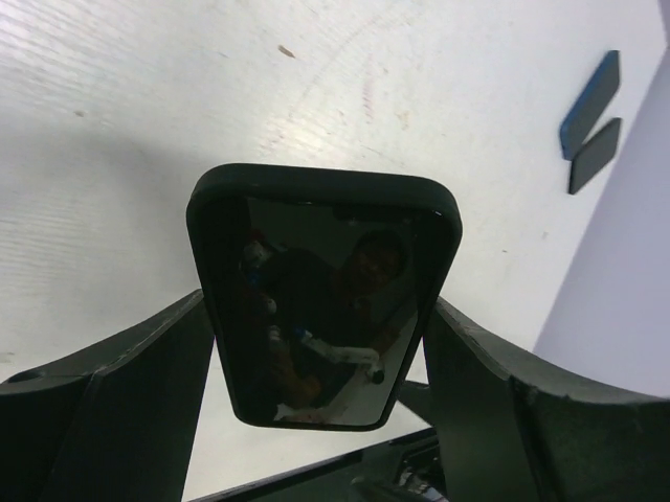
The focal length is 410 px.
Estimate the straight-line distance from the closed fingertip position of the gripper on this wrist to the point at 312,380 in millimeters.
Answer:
38

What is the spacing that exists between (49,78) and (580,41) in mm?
559

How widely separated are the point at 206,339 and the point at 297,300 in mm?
33

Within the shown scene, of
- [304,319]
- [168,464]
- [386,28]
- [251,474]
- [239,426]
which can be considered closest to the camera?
[168,464]

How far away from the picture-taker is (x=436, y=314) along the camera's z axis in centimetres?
12.8

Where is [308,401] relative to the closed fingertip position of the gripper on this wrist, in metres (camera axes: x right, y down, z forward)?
(-0.006, 0.046, 0.029)

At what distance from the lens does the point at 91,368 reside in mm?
79

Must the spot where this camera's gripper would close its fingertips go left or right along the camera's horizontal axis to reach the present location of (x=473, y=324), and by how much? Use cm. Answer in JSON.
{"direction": "right", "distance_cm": 4.4}

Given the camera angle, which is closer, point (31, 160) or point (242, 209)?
point (242, 209)

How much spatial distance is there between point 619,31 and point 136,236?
665 millimetres

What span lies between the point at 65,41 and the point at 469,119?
336 millimetres

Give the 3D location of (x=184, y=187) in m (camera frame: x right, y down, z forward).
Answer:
(-0.087, -0.040, 0.242)

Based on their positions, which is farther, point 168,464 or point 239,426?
point 239,426

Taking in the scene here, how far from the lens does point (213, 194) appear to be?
0.11 meters

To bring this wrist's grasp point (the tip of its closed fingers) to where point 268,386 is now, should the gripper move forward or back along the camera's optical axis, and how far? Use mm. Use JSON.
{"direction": "forward", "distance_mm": 21}

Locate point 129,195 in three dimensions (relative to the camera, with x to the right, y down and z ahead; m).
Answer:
(-0.111, -0.033, 0.223)

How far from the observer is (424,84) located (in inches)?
13.48

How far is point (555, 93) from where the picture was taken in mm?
496

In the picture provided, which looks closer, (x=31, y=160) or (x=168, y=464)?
(x=168, y=464)

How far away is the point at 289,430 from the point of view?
15.20 inches

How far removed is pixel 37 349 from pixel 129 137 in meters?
0.12

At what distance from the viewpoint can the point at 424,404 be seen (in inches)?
11.05

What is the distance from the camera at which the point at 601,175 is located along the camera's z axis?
0.70 metres

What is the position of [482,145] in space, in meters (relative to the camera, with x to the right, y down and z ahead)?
(0.157, -0.116, 0.431)

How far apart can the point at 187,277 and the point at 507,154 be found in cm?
38.3

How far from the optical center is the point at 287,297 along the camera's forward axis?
13.4cm

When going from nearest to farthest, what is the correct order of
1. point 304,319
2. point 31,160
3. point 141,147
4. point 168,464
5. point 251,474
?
1. point 168,464
2. point 304,319
3. point 31,160
4. point 141,147
5. point 251,474
